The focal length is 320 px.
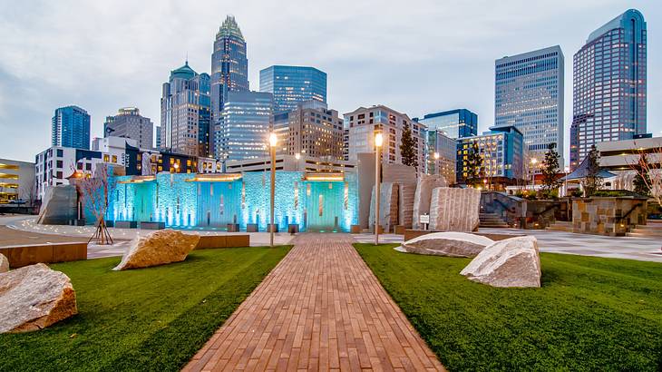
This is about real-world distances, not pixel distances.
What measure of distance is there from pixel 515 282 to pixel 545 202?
77.9ft

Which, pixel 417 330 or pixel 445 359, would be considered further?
pixel 417 330

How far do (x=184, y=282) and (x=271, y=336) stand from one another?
4.16 m

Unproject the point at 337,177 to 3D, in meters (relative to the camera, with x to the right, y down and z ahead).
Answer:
(0.53, -0.67, 25.11)

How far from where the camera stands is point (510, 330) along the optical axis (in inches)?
184

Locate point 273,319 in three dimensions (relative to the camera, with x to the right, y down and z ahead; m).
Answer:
(-0.96, 2.23, 5.36)

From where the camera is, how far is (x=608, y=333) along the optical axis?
14.8 feet

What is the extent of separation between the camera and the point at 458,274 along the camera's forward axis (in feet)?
27.6

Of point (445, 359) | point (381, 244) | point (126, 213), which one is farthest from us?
point (126, 213)

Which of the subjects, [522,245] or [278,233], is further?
[278,233]

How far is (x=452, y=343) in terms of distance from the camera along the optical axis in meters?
4.25

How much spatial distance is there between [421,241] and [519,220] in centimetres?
1843

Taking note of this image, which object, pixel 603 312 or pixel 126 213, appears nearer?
pixel 603 312

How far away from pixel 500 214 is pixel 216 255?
25230 mm

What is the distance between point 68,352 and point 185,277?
4481mm

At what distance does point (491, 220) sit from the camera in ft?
89.6

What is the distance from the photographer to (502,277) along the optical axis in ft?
24.4

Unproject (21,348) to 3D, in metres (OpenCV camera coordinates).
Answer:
(-3.99, 2.10, 4.14)

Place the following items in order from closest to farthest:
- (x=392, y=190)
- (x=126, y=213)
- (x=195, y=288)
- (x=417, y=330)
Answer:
1. (x=417, y=330)
2. (x=195, y=288)
3. (x=392, y=190)
4. (x=126, y=213)

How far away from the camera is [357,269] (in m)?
9.48

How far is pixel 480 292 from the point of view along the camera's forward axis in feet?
22.0

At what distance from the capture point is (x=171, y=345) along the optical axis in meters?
4.23

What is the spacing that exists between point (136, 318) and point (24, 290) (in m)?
1.97
